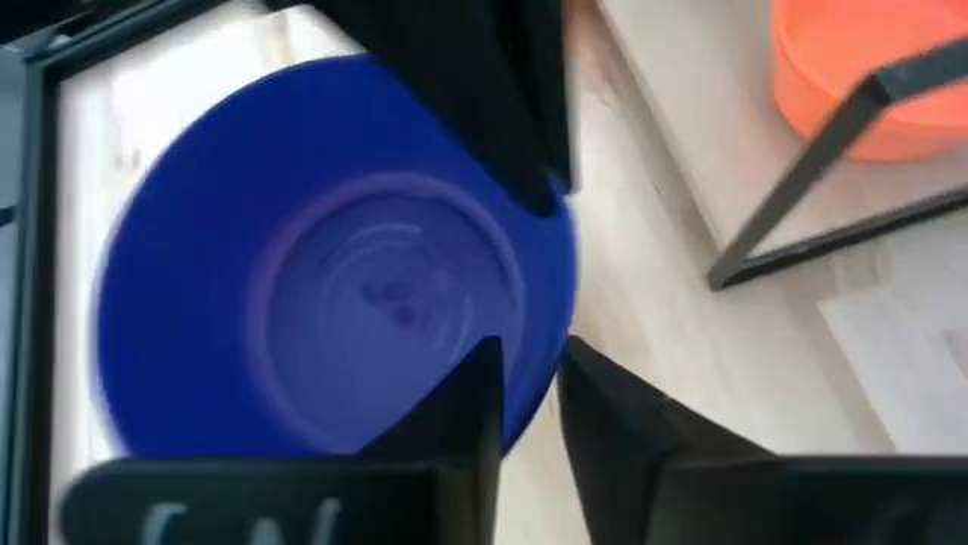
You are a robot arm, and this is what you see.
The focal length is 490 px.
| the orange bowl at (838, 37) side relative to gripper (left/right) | right |
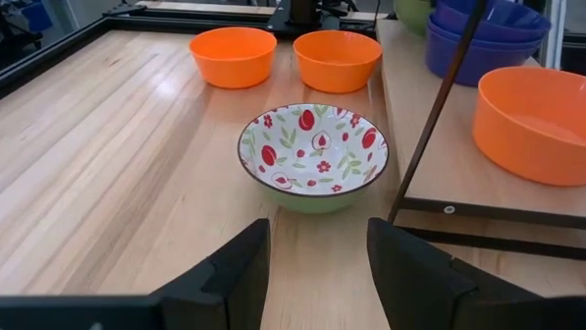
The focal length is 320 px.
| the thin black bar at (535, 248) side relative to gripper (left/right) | right |
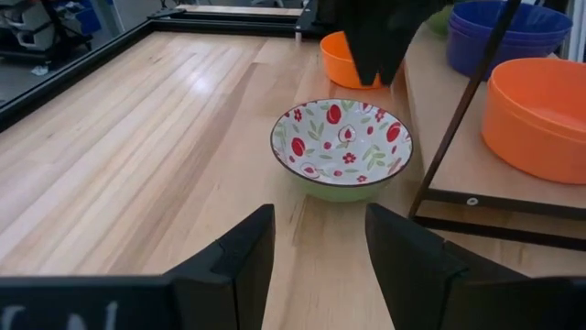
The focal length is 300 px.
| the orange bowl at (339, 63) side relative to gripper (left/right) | right |
